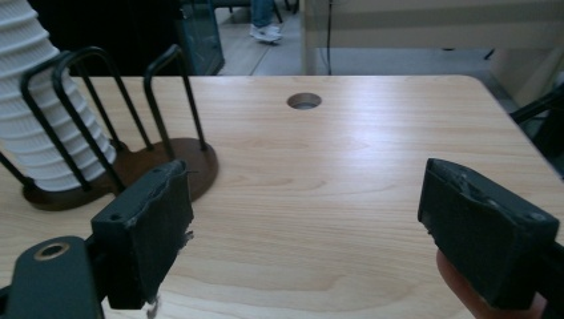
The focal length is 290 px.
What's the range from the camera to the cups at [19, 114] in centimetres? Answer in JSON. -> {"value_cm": 23.2}
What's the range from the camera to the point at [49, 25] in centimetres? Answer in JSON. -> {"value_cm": 112.4}
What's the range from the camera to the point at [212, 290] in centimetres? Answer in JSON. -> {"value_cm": 20.8}
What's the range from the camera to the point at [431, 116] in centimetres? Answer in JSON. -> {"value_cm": 35.9}
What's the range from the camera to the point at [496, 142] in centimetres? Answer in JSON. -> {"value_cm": 31.1}
